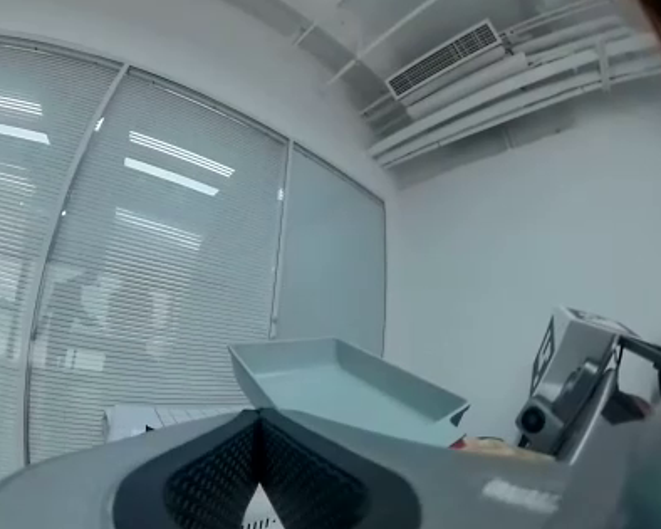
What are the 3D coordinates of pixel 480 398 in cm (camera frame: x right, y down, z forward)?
(101.0, 83.0, 147.3)

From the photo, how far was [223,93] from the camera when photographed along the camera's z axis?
4.157 ft

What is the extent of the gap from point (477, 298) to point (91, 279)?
7.176ft

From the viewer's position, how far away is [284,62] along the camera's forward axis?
1.713 metres

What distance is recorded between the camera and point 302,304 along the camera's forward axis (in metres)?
1.410

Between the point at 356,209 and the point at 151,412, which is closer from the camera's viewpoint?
the point at 151,412

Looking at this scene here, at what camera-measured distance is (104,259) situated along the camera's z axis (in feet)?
2.397

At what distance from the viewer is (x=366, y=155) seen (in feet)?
7.235

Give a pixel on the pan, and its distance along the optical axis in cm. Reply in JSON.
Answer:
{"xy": [346, 383], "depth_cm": 28.8}

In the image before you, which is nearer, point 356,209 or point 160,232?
point 160,232

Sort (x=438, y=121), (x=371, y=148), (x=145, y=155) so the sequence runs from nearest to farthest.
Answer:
(x=145, y=155) → (x=438, y=121) → (x=371, y=148)

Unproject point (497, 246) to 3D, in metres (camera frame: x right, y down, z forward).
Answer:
(1.188, -0.142, 1.737)

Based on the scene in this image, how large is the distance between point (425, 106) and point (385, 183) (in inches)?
28.82

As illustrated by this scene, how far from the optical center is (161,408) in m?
0.744

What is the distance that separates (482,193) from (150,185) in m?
2.208

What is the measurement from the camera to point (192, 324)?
0.947 m

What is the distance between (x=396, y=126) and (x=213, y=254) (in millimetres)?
2136

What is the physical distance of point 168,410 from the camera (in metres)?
0.749
